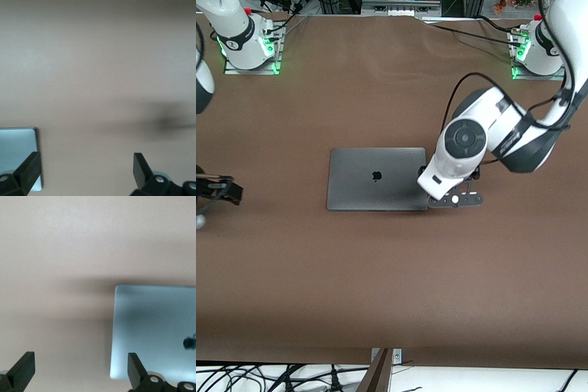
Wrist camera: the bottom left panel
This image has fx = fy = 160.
- Estimate the camera's range to the lid located at [164, 334].
- roughly 0.316m
- Estimate the camera's range to the spot at pixel [51, 334].
- roughly 0.327m
- Estimate the camera's range to the spot at pixel [132, 288].
- roughly 0.294m
- Estimate the camera's range to the spot at pixel [11, 361].
- roughly 0.346m
- Estimate the camera's range to the spot at pixel [67, 342].
- roughly 0.330m
- Estimate the camera's range to the spot at pixel [88, 353].
- roughly 0.337m
- So how far away from us is the spot at pixel [31, 217] in this picture?
- roughly 0.270m
- The spot at pixel [177, 239] is less than 0.4m from camera, true? Yes or no?
- yes
